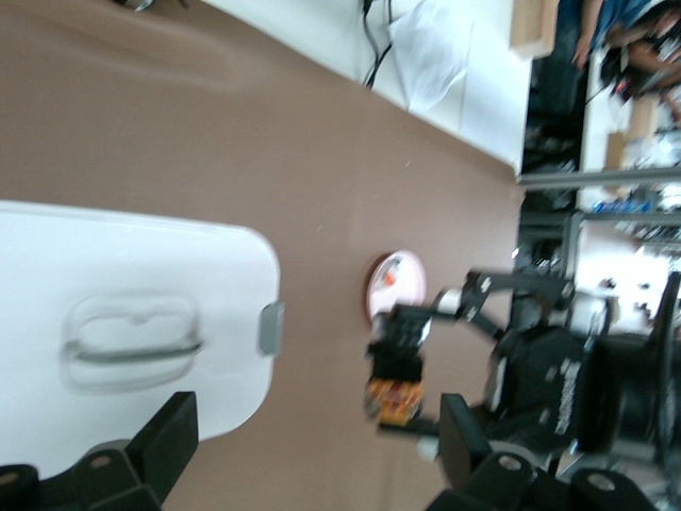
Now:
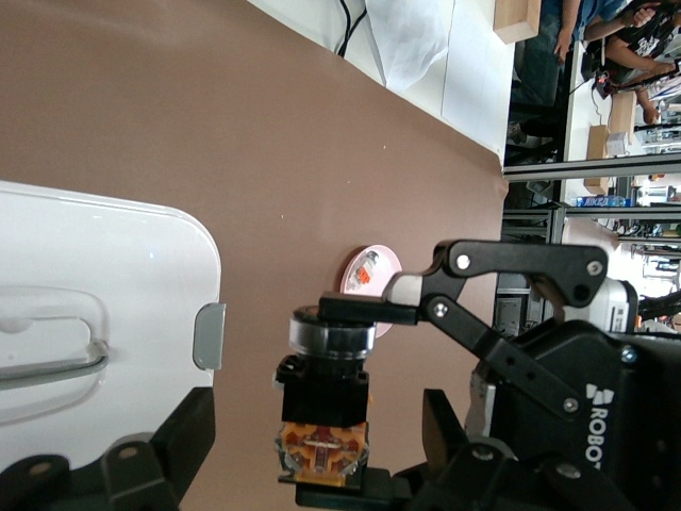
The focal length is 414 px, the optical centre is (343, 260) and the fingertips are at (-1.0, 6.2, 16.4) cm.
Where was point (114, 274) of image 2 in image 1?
[203, 280]
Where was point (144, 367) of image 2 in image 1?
[225, 351]
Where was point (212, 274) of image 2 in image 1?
[272, 279]
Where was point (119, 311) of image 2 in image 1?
[207, 309]
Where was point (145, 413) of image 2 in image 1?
[227, 385]
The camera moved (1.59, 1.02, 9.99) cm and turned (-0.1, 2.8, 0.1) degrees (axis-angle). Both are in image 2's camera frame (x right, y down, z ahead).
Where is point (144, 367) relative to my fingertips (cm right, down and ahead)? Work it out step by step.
Match in image 1: (225, 351)
Lens distortion: small
Without the rotation = (225, 351) rotated by (0.1, -2.8, -0.1) degrees = (203, 352)
Parallax in x = 203 − 144 = 59 px
Pixels from centre = 203 − 343 = -140 px
Depth = (focal length × move right − pixels from centre × move ahead) ÷ parallax = (414 × 1.59 − (-140) × 9.99) ÷ 59 = (658.26 − (-1398.6)) ÷ 59 = 2056.86 ÷ 59 = 34.9 cm
Right of the camera ≈ -17.0 cm
Down from the camera ≈ 9.2 cm
Offset = (right, down, depth) − fingertips = (-17.0, 9.2, 34.9) − (-1.0, 6.2, 16.4) = (-16.0, 3.0, 18.5) cm
Would the fingertips close on that exact spot? no
